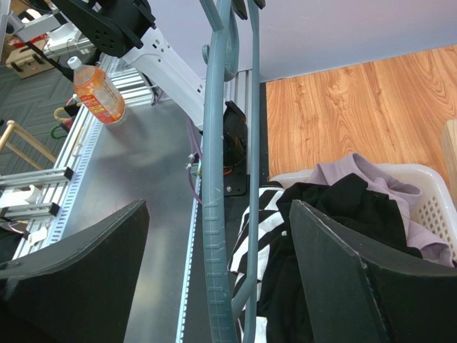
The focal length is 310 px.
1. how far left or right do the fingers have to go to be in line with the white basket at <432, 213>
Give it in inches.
right: 12.1 inches
